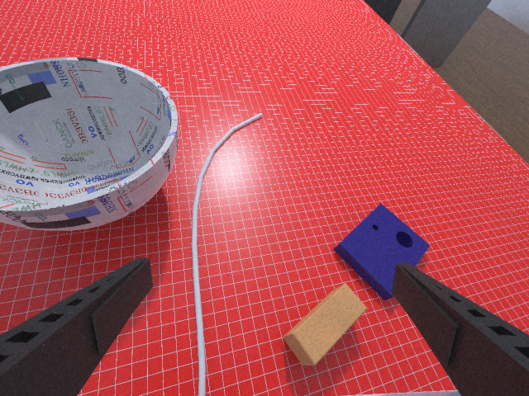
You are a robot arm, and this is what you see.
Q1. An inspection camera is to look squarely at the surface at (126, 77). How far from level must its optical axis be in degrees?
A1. about 2°

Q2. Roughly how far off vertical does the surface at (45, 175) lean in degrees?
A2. about 47°

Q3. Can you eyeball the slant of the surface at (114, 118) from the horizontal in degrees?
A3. about 58°

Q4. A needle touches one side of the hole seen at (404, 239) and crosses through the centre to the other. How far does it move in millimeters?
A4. about 16mm

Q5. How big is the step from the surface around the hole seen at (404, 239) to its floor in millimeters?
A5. about 10mm

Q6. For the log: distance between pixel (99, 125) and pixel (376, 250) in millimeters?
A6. about 263mm

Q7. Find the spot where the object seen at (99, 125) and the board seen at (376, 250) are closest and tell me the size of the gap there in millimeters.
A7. about 146mm

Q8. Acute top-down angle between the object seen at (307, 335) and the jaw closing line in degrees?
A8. about 40°

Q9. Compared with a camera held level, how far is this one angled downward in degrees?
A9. about 55°

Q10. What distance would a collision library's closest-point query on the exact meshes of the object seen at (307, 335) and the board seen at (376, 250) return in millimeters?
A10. about 29mm

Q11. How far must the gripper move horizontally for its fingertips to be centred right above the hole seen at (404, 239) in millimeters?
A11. about 150mm

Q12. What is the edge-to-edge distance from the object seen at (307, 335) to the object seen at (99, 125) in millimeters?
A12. about 126mm

